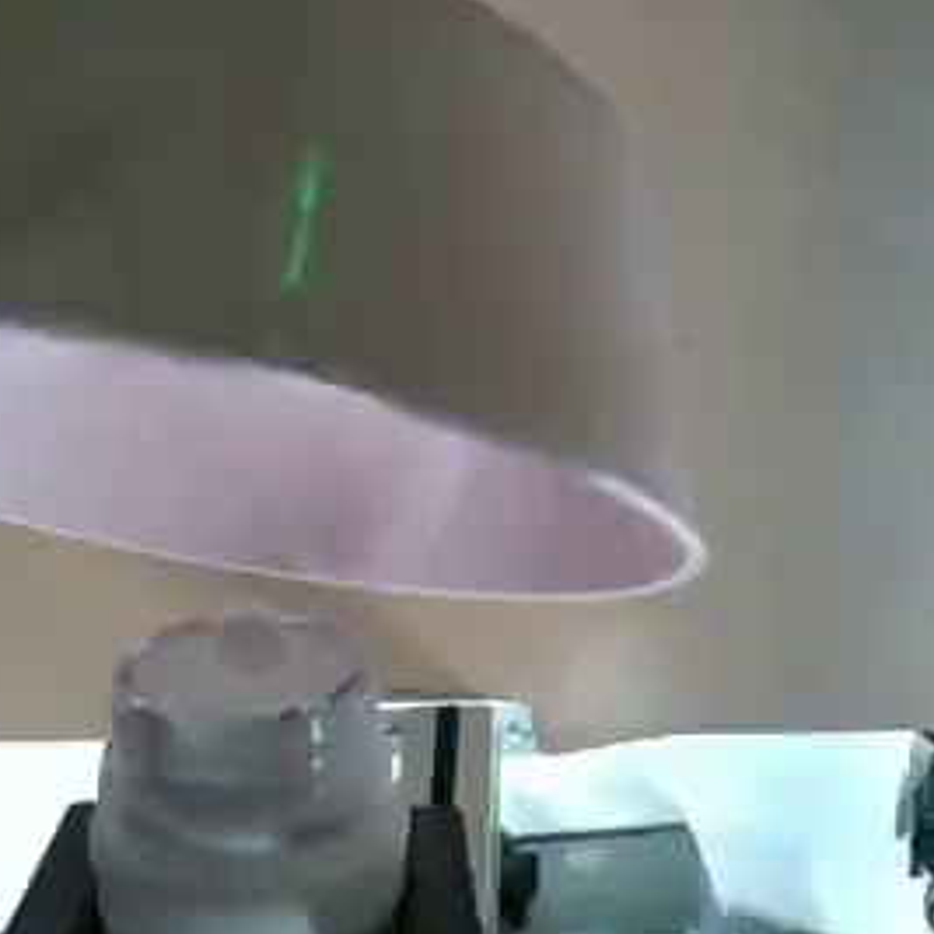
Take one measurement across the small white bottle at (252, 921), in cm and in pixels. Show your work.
Actual span ~ 2.7 cm
Edge pixels: (106, 921), (393, 921)
Span in pixels = 393 - 106 = 287 px
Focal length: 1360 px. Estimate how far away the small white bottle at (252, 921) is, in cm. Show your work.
Depth = focal length * actual span / span in pixels = 1360 * 2.7 / 287 = 12.8 cm
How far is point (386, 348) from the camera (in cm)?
9.9
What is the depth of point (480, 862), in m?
0.546
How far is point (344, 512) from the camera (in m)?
0.198
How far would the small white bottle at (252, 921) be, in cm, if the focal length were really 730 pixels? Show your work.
Depth = focal length * actual span / span in pixels = 730 * 2.7 / 287 = 6.9 cm
